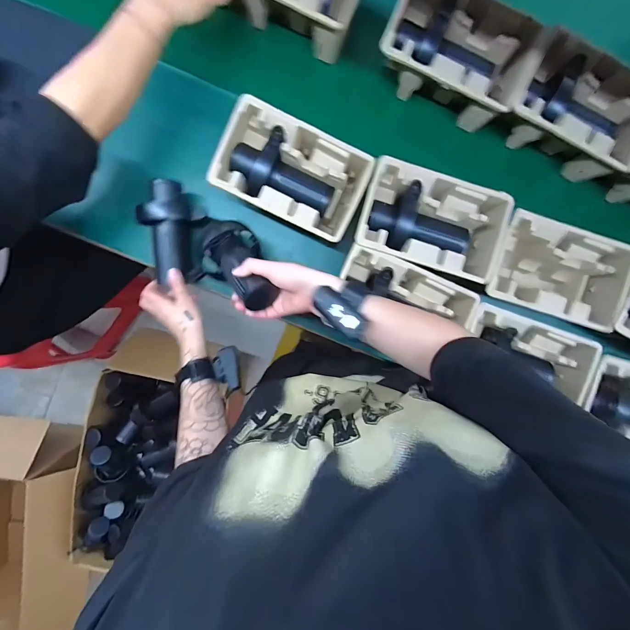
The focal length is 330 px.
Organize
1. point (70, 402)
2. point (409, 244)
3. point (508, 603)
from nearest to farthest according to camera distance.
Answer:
point (508, 603) < point (409, 244) < point (70, 402)

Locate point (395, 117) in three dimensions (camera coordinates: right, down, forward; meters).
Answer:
(0.186, -0.456, 0.763)

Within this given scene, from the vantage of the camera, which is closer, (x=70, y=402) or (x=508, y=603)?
(x=508, y=603)

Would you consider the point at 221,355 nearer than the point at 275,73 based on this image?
Yes

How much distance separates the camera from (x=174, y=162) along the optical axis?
671mm

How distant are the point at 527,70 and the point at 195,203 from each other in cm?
56.4

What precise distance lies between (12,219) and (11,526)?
62.18 inches

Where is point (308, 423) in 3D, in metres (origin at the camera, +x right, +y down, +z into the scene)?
(-0.006, 0.097, 0.297)

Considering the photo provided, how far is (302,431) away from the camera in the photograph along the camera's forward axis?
0.288 metres

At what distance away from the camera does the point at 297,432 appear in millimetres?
285

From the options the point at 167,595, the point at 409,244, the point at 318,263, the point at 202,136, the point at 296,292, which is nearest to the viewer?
the point at 167,595

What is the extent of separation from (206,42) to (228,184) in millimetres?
435

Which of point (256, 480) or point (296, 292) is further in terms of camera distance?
point (296, 292)

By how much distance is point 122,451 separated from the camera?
1.046m

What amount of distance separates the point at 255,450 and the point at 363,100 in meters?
0.809

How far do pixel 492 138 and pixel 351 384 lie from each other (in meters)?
0.574

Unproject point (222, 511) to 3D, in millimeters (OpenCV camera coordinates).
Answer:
(-66, 140, 235)

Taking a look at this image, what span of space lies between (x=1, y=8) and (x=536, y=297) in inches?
42.68

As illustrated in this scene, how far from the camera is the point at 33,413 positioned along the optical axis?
4.465ft

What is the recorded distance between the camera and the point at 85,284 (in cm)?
74.6

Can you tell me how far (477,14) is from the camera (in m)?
0.510

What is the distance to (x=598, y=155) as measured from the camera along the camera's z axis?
1.794 ft

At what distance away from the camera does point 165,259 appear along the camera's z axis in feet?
1.804
